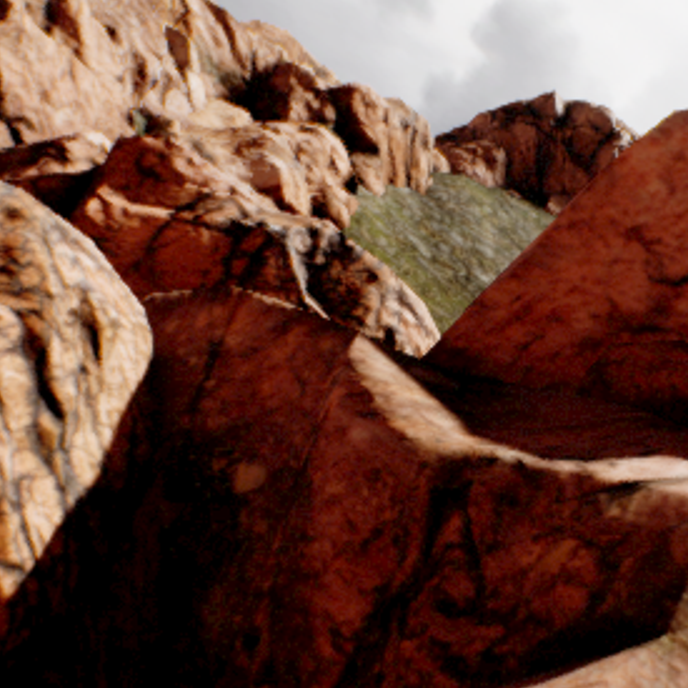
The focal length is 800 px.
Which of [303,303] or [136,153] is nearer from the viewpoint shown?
[303,303]

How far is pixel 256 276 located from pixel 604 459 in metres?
12.9

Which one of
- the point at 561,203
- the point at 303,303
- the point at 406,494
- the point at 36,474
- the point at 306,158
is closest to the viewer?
the point at 406,494

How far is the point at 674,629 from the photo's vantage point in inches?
345

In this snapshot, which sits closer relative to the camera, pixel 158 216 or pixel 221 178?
pixel 158 216

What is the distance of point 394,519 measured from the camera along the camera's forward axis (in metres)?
12.8

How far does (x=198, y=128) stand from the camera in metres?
42.8

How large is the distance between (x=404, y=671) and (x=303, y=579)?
9.88 ft

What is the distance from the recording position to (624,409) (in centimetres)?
1653

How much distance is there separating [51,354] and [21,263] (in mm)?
1804

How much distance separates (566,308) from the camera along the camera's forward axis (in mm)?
21438

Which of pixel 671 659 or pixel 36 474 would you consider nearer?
pixel 671 659

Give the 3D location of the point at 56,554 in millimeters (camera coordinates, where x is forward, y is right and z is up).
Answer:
(14046, -4503, -3445)

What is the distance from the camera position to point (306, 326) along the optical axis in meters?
18.6

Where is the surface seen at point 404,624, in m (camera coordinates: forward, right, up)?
(11.64, 0.93, -4.12)

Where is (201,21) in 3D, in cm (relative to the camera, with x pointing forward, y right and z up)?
(5187, -805, 1941)

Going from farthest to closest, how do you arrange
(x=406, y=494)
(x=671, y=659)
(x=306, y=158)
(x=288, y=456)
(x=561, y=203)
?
(x=561, y=203)
(x=306, y=158)
(x=288, y=456)
(x=406, y=494)
(x=671, y=659)

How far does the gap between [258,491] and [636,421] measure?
24.8 feet

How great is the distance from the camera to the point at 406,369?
16360 millimetres

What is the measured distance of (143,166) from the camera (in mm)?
25315

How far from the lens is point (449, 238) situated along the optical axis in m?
51.9

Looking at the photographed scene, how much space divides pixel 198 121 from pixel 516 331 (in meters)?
27.4

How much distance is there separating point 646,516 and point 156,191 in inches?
731
